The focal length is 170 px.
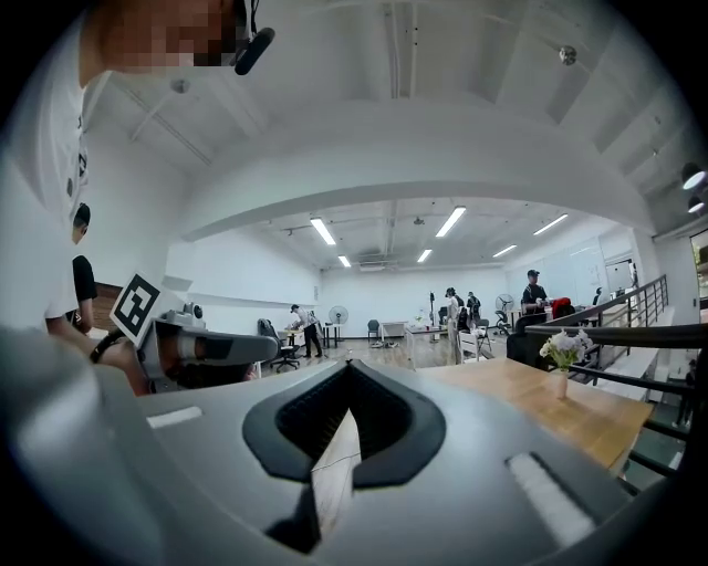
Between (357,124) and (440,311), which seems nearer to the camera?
(357,124)

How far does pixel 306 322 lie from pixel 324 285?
67.74 inches

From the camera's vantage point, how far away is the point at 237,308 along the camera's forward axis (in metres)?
2.762

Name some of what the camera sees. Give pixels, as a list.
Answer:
- person (533,292)

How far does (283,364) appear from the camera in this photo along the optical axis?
3349mm

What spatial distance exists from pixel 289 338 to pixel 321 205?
3.542 metres

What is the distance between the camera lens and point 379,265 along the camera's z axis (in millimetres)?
5483

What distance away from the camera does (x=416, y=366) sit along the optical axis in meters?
3.221

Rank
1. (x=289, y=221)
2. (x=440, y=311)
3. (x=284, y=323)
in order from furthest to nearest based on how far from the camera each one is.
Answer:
(x=440, y=311) → (x=284, y=323) → (x=289, y=221)

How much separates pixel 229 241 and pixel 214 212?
1.420 meters

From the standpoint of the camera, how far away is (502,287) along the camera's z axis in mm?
5010

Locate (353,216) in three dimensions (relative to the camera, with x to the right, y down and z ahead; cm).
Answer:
(-0.7, -144.3, 362.1)

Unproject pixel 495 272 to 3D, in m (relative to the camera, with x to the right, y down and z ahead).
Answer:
(5.258, -0.284, 5.136)

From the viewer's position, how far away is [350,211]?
3.448 m

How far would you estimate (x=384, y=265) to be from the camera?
17.934 ft

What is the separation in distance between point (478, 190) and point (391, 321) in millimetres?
4791

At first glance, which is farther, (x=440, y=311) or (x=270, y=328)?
(x=440, y=311)

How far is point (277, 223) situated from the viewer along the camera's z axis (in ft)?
10.931
